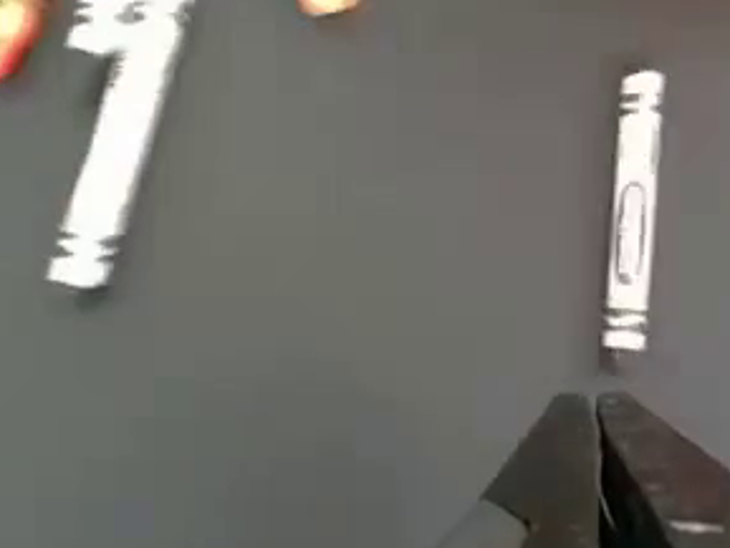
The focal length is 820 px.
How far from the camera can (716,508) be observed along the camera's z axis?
70 mm

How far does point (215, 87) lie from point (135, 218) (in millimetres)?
39

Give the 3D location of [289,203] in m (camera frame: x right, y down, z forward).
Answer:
(-0.018, -0.018, 0.215)

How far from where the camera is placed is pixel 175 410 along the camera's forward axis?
8.00 inches

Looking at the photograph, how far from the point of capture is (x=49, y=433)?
0.201 meters

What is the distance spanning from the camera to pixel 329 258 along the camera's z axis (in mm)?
213

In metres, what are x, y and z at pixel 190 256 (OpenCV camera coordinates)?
(-0.041, -0.004, 0.211)

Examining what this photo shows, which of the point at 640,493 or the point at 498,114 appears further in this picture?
the point at 498,114

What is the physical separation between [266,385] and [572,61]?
0.398ft

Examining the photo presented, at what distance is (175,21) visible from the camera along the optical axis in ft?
0.729

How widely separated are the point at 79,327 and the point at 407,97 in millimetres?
99

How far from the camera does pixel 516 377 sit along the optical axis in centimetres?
20.8

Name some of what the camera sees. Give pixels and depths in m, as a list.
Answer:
- pale paper-wrapped crayon (632, 215): 0.220 m

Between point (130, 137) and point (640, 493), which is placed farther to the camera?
point (130, 137)

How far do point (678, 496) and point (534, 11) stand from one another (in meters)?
0.185

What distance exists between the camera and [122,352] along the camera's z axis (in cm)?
20.6

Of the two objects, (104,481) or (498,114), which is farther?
(498,114)

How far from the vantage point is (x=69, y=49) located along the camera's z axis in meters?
0.220
